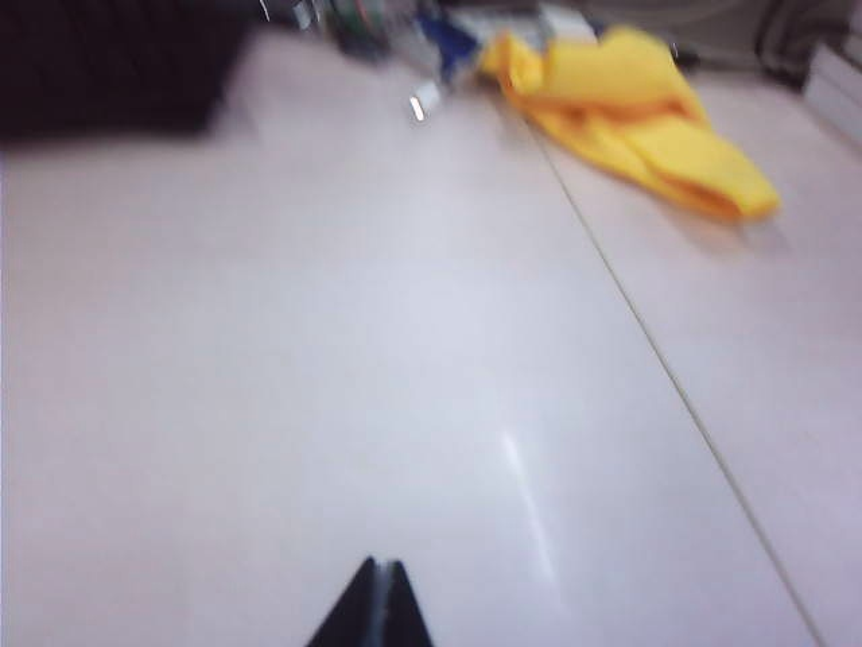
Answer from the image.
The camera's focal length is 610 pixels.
- In order to align with the rag seen at (633, 120), should the arm translate left or right?
- right
- If the gripper moves 9 inches in the direction it points, is it still short of the rag seen at (633, 120), or not?
- yes
